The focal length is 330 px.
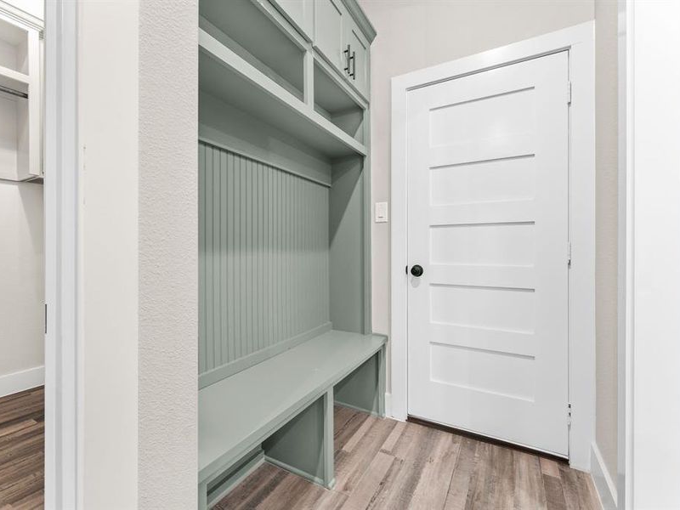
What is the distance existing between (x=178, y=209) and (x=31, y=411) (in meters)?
2.29

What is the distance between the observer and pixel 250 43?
4.74 ft

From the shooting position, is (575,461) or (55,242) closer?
(55,242)

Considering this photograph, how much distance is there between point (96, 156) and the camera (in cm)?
65

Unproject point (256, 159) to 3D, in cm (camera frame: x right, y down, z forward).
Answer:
(-40, -46, 157)

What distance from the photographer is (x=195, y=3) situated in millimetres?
802

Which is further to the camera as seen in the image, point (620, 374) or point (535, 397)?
point (535, 397)

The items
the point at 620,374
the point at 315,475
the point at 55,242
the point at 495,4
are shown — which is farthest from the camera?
the point at 495,4

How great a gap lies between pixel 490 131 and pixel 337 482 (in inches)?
73.6

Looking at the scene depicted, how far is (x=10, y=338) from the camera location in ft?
7.51

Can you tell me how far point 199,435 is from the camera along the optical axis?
3.32ft

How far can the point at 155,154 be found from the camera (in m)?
0.70

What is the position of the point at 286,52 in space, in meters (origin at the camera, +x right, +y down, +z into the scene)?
(-0.24, -0.92, 1.49)

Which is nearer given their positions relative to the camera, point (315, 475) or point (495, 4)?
point (315, 475)

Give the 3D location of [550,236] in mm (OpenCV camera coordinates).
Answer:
(1026, -89, 1631)

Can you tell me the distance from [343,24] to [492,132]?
3.19ft

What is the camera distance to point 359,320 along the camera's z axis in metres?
2.10

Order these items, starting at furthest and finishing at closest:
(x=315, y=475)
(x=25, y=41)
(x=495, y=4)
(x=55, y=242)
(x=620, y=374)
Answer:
(x=25, y=41) → (x=495, y=4) → (x=315, y=475) → (x=620, y=374) → (x=55, y=242)

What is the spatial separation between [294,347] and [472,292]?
1023 mm

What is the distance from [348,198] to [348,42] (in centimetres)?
86

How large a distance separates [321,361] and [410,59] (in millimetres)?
1801

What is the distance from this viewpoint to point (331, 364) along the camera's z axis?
1589 mm

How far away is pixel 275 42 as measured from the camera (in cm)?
143
